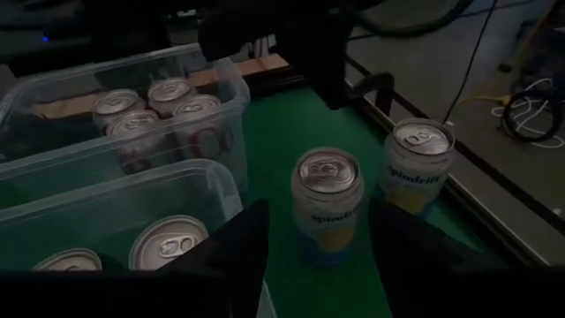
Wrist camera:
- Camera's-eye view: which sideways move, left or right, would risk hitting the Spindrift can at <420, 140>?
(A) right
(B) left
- (A) right
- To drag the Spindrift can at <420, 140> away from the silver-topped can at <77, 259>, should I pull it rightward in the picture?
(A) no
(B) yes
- (B) yes
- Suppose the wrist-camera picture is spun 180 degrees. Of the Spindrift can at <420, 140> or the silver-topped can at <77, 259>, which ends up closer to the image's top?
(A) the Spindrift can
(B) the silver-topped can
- (B) the silver-topped can
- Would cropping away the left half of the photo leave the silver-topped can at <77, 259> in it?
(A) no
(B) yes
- (A) no
